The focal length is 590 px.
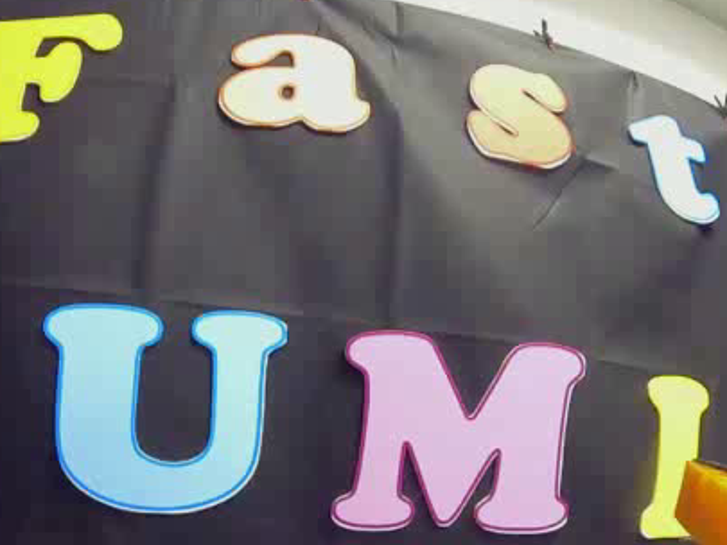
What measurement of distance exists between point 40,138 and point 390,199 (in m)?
0.530

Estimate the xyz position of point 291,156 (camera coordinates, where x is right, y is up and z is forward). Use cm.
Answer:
(-9.6, 19.4, 82.3)

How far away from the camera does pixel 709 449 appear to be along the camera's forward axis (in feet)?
2.612

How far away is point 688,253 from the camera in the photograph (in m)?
0.887

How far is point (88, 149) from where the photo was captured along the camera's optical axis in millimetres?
766

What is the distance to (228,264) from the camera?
2.475 feet

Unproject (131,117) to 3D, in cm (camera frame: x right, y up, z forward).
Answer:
(-32.8, 28.3, 79.5)

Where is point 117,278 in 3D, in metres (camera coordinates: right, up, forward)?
(-0.324, 0.000, 0.716)

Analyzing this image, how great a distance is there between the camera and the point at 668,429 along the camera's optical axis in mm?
787

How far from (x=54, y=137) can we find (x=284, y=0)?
48.7cm

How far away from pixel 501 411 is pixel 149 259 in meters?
0.534

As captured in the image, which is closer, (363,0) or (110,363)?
(110,363)

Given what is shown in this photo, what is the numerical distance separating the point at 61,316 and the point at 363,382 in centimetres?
41.6

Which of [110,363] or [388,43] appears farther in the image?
[388,43]

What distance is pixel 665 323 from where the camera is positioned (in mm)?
843

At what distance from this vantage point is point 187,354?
706 millimetres

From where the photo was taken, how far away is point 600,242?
88.4 cm

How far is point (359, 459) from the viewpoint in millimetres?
706

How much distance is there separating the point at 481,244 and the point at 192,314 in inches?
16.86

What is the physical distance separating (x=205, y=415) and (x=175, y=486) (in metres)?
0.113
